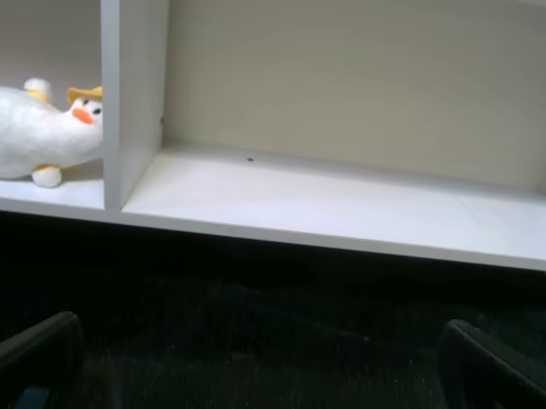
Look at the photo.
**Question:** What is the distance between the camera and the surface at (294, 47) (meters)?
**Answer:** approximately 0.481 m

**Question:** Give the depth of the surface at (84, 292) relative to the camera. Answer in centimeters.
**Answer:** approximately 34.0 cm

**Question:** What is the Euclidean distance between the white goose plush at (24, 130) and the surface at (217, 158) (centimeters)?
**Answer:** approximately 22.4 cm

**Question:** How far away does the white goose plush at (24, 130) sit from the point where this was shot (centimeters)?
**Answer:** approximately 30.8 cm

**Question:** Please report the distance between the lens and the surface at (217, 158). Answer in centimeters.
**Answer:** approximately 48.4 cm

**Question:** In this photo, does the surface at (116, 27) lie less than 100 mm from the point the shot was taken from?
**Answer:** no

